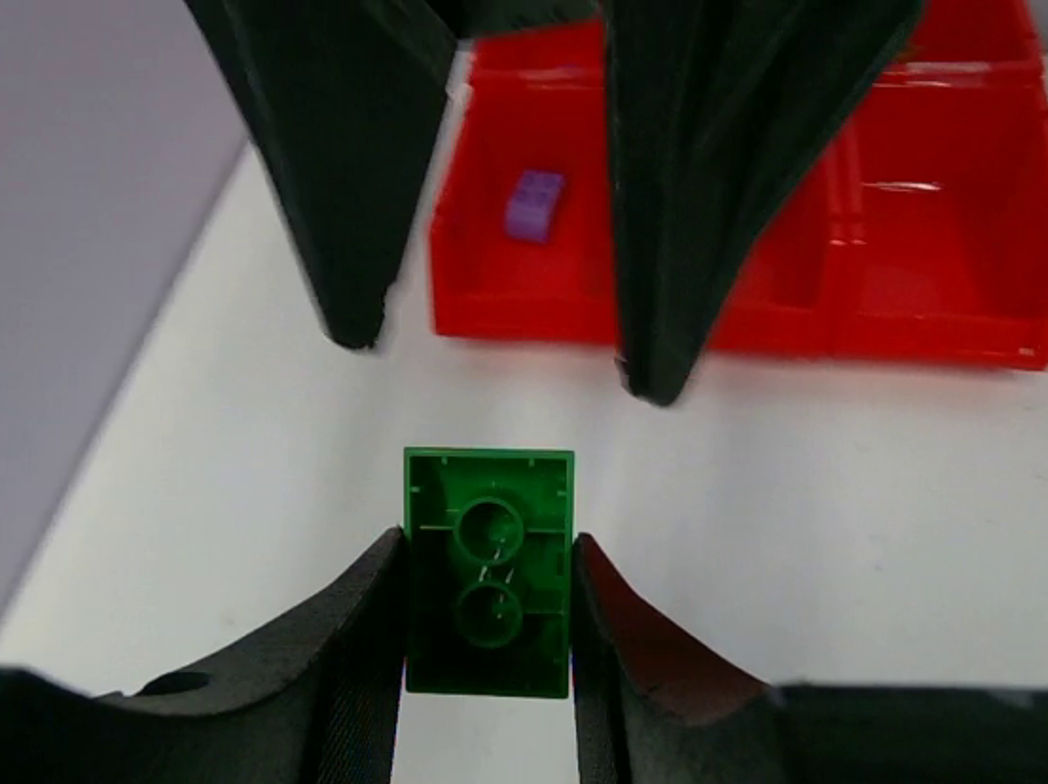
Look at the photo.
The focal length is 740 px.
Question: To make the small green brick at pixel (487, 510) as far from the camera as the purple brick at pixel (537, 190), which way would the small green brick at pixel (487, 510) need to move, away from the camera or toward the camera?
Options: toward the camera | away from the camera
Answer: away from the camera

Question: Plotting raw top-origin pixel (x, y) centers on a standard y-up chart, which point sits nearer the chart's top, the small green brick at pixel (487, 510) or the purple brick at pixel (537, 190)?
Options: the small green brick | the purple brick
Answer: the small green brick

